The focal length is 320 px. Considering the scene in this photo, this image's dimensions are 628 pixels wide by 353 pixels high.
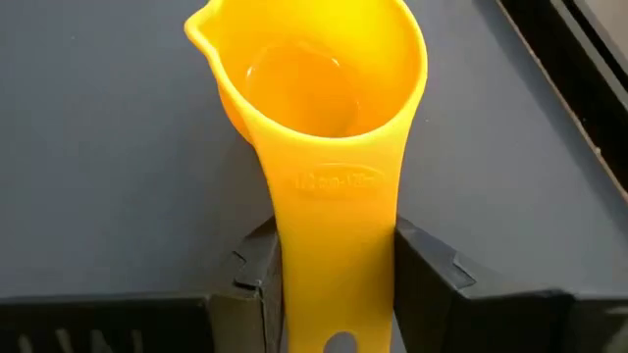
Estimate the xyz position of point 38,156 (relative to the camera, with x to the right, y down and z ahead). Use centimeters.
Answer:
(-11.0, -0.8, 12.7)

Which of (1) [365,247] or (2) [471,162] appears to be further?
(2) [471,162]

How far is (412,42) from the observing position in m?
0.095

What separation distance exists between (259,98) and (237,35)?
2.3cm

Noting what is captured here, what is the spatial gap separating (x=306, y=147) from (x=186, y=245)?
7.4cm

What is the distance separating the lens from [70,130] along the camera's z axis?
0.132 m

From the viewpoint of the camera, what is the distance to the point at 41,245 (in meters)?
0.118

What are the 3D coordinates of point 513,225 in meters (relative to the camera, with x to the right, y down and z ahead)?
(0.098, 0.024, 0.153)

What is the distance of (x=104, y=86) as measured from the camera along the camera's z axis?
140mm

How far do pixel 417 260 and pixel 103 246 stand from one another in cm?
11.5

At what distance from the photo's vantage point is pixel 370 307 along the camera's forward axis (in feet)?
0.304

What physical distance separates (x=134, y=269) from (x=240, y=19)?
99 mm

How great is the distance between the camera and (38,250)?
117mm

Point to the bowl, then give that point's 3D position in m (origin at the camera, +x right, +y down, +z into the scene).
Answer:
[309, 83], at (-0.001, -0.036, 0.124)

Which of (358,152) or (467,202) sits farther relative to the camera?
(467,202)

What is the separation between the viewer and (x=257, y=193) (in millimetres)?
137

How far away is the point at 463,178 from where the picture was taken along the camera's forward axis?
156 mm
